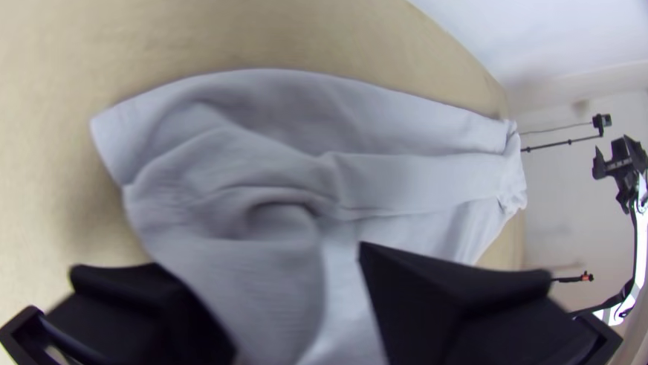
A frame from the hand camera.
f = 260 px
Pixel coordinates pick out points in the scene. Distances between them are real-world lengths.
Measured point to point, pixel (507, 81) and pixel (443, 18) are 55.3 cm apart.
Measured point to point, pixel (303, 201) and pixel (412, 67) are 18.3 cm apart.
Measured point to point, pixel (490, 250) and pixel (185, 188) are 41.3 cm apart.
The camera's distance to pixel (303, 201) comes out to 12.0 cm.
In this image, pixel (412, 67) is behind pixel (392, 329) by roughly 14.5 cm.
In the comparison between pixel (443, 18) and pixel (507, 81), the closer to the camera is pixel (443, 18).
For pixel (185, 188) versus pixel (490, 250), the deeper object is pixel (490, 250).
